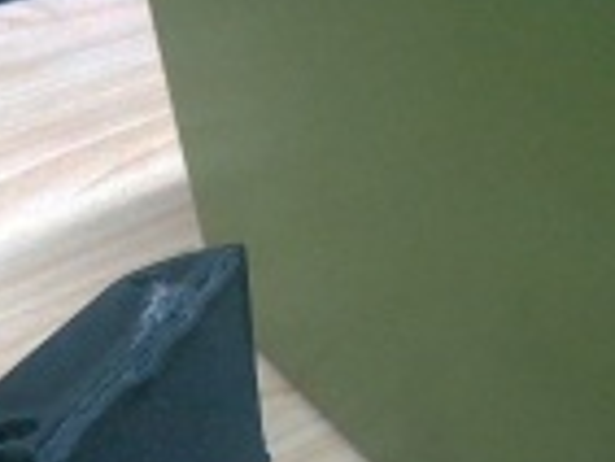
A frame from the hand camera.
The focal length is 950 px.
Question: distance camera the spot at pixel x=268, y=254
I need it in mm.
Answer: 203 millimetres

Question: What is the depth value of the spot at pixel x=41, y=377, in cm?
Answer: 8.3 centimetres

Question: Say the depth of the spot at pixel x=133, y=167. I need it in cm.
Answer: 30.9 centimetres

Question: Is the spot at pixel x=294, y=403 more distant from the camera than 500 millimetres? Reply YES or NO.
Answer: NO

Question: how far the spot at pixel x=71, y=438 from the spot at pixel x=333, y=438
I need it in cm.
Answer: 14.4 centimetres

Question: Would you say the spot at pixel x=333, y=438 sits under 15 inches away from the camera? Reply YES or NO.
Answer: YES

